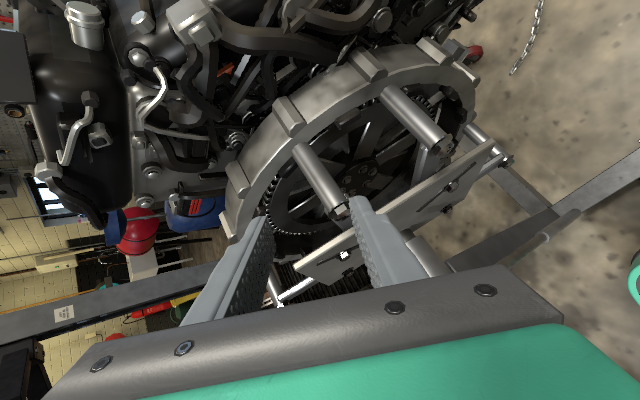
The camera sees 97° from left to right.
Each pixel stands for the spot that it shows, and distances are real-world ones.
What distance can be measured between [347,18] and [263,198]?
281 mm

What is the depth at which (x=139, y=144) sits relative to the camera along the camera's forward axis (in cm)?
29.7

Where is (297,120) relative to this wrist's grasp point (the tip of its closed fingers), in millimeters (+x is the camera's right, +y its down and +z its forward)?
(-18, -98, 111)

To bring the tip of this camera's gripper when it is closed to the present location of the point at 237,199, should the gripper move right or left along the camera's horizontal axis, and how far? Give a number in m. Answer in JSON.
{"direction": "left", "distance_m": 0.102}

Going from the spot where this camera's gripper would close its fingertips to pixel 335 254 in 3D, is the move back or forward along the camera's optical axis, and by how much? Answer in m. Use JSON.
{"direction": "forward", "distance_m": 0.185}

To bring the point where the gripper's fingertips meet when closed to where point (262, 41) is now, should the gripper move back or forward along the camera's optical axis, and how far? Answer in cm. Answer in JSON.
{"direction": "forward", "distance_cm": 7.0}

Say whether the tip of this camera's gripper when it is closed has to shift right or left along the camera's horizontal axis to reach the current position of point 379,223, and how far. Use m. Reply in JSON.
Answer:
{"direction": "right", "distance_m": 0.034}

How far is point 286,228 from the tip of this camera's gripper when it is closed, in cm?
35.5

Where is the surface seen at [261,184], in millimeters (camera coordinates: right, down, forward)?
(-71, -19, 345)

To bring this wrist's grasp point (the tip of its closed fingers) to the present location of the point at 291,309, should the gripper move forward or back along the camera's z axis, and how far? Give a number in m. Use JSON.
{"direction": "back", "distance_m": 0.113}

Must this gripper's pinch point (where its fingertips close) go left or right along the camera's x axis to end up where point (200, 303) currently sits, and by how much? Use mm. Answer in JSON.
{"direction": "left", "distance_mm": 38}

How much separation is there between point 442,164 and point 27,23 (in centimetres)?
64.1

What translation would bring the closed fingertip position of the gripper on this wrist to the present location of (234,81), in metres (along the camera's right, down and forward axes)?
(-0.082, -0.137, 0.106)

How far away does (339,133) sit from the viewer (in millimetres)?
385

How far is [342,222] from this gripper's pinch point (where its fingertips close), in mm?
147

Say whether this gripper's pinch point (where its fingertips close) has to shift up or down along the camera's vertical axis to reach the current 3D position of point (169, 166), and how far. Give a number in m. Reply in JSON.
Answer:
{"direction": "up", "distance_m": 0.052}

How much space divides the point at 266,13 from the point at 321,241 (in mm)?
482

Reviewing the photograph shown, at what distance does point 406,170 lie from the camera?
602 millimetres

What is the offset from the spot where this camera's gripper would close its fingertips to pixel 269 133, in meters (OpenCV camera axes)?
(-0.052, -0.091, 0.140)

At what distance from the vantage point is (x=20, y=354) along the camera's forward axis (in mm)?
1917
